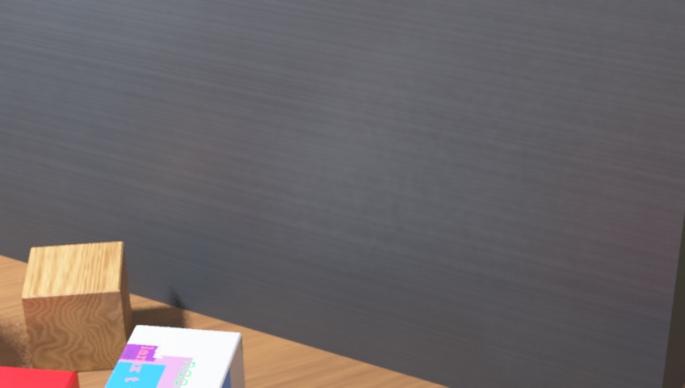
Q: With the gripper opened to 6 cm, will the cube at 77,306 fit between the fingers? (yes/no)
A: Yes
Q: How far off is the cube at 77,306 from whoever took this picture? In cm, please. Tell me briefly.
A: Depth: 54.3 cm.
